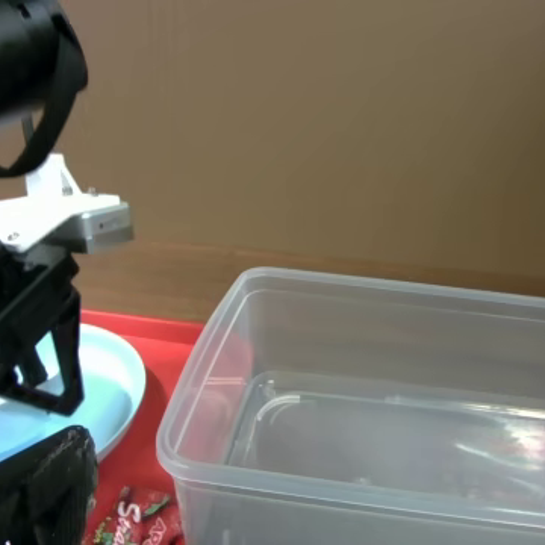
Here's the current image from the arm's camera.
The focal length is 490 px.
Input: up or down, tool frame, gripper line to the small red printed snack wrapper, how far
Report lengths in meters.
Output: Down 0.161 meters
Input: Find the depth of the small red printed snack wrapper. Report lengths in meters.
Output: 0.262 meters
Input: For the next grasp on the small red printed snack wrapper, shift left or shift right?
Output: Left
